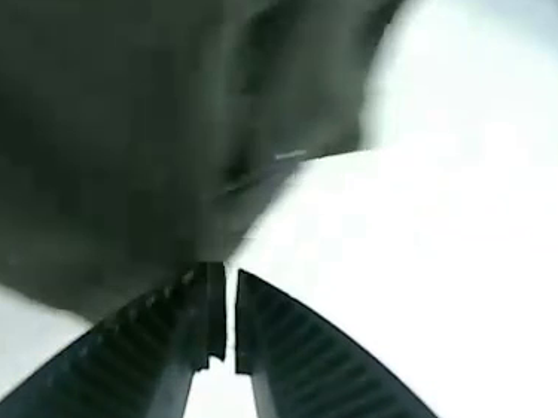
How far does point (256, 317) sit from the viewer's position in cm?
11.5

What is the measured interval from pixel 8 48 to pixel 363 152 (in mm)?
88

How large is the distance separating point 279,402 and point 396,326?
0.316 feet

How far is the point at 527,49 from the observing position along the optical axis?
17.6cm

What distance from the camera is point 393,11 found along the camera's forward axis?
16.4 cm

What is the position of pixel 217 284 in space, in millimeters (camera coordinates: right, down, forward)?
(-12, 14, 128)

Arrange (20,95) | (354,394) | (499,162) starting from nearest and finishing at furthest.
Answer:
(354,394) < (20,95) < (499,162)

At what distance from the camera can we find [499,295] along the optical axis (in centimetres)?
19.1

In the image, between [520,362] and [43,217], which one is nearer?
[43,217]

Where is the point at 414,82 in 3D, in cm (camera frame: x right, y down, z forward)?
(3.4, -3.2, 17.0)

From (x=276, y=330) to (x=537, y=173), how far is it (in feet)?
0.35

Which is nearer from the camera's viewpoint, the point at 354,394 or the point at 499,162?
the point at 354,394

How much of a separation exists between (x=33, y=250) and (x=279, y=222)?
0.06 metres

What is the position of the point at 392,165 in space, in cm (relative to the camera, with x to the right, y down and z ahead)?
(2.9, -1.1, 17.4)

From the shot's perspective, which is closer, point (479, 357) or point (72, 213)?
point (72, 213)

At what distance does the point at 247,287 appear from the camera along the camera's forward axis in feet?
0.41

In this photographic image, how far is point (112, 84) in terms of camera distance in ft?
0.50

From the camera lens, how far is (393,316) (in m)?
0.18

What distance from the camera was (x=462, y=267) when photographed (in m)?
0.19

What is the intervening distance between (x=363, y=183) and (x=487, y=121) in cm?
3.7

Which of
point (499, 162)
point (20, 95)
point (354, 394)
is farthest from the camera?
point (499, 162)

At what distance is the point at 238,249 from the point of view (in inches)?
6.57

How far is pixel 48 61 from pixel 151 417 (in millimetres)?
90
